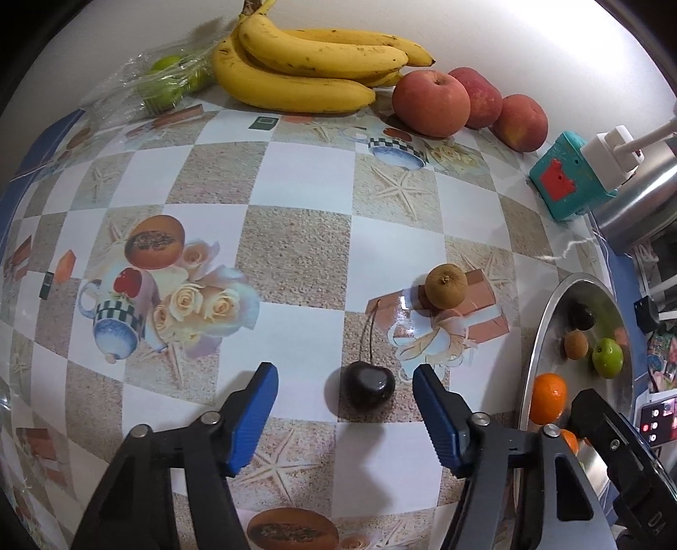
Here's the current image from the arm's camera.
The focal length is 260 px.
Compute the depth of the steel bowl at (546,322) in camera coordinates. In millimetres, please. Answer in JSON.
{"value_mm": 127}
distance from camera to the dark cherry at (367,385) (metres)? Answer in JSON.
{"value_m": 0.12}
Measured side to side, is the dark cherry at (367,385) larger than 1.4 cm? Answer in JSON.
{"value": true}
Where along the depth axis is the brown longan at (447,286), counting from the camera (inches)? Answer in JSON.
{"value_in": 5}
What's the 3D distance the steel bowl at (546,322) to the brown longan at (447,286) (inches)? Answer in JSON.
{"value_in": 3}
